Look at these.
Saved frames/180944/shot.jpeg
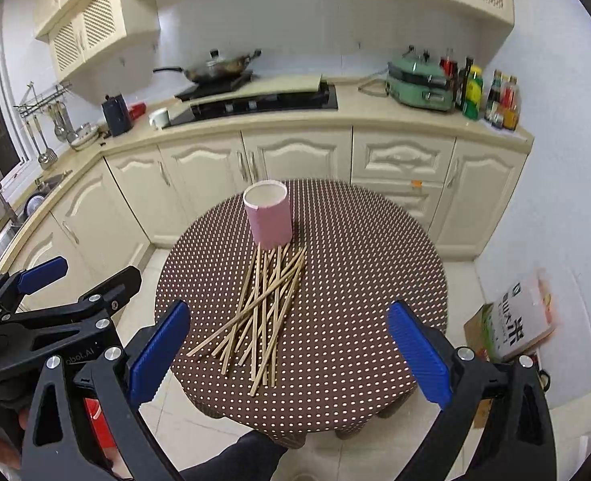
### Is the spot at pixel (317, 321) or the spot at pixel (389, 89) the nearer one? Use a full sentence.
Looking at the spot at pixel (317, 321) and the spot at pixel (389, 89), what sits nearer the lens is the spot at pixel (317, 321).

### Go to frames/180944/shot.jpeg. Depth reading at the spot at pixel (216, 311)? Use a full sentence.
The distance from the camera to the spot at pixel (216, 311) is 39.5 cm.

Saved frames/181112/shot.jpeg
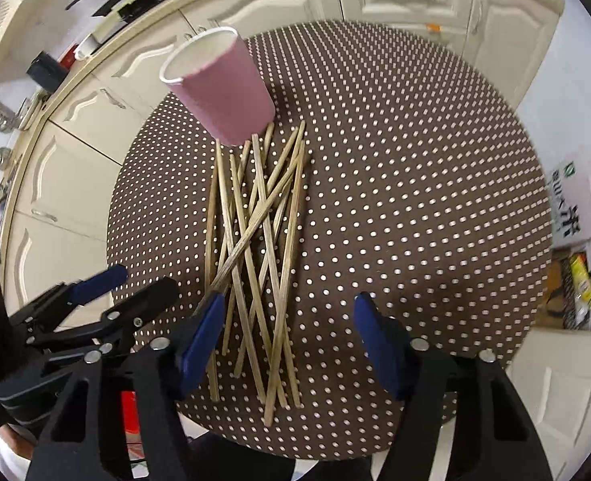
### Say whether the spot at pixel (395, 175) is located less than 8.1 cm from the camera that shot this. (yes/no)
No

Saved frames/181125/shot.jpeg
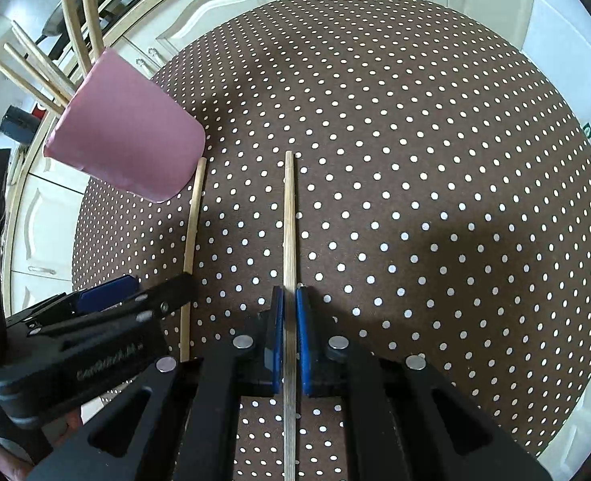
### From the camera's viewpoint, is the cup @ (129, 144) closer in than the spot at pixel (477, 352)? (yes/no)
No

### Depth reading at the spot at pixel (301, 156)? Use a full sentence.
From the lens, the spot at pixel (301, 156) is about 12.1 cm away.

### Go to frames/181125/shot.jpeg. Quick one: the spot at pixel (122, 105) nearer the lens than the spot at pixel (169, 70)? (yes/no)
Yes

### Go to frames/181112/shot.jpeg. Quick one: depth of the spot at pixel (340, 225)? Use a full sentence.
The range from the camera to the spot at pixel (340, 225) is 20.3 cm.

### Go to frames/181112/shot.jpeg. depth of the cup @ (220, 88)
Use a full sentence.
From the look of it, the cup @ (220, 88) is 16.9 cm from the camera.

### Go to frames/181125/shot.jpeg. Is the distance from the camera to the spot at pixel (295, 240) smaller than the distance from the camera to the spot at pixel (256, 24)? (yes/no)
Yes

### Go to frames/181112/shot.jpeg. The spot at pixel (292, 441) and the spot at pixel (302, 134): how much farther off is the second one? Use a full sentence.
The distance from the camera to the spot at pixel (302, 134) exceeds that to the spot at pixel (292, 441) by 6.2 cm.

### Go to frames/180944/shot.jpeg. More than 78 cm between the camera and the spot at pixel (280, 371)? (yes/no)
No

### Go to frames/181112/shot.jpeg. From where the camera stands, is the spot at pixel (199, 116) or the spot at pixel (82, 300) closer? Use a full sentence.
Comparing the spot at pixel (199, 116) with the spot at pixel (82, 300), the nearer to the camera is the spot at pixel (82, 300).

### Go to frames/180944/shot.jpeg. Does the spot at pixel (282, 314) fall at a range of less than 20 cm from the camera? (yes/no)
No

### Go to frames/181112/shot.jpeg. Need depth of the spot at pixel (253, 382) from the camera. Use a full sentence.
The spot at pixel (253, 382) sits 18.9 cm from the camera.

